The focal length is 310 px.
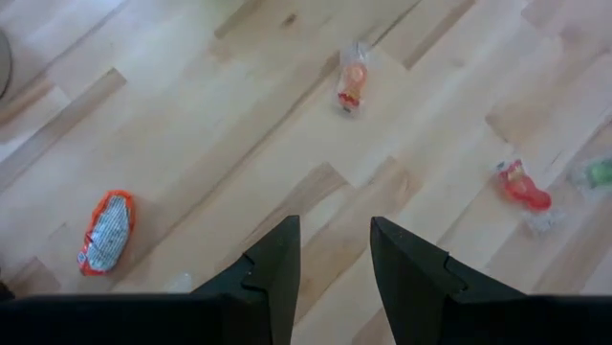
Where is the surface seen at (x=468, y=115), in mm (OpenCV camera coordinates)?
(160, -60, 308)

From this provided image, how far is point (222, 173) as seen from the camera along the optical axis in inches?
11.58

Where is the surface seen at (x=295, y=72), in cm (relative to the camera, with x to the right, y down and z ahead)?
(-1.3, -10.4, 31.4)

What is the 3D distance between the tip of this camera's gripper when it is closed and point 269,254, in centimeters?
3.9

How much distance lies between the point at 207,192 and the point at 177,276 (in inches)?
3.14

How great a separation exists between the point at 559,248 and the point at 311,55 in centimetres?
30.3

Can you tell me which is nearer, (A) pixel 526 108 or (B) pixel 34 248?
(B) pixel 34 248

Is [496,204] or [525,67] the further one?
[525,67]

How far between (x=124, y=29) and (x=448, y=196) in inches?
14.51

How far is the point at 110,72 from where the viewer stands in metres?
0.31

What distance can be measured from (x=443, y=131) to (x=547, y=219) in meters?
0.13

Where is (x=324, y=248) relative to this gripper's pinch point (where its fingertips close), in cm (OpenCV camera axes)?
(0.4, 4.8, 17.4)

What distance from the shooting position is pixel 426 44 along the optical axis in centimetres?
32.1

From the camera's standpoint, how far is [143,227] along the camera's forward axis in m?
0.28

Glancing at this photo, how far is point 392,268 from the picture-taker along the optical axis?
0.279 ft

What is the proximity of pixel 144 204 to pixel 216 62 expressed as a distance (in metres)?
0.16

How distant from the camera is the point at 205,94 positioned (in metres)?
0.31

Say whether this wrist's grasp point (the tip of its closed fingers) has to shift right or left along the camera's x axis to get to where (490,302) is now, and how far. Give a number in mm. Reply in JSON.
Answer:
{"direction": "right", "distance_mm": 18}

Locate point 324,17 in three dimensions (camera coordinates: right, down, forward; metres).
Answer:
(0.017, -0.166, 0.325)

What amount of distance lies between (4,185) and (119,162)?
0.11m

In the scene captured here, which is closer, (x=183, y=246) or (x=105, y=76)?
(x=183, y=246)

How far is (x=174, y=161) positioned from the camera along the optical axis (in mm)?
295

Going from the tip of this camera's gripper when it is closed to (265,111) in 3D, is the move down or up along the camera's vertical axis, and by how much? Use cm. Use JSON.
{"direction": "up", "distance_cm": 8.2}

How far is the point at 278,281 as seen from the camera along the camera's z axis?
0.07 metres

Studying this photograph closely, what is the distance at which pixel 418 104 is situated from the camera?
30.9 cm
